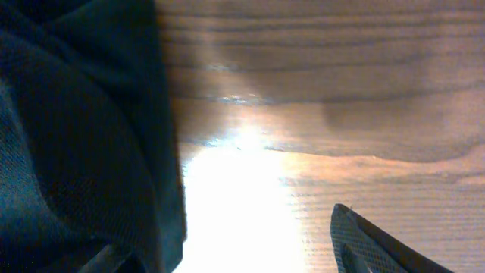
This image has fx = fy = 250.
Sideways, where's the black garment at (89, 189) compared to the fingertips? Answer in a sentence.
In the left-right direction, the black garment at (89, 189) is displaced from the claw by 4.9 cm to the left.

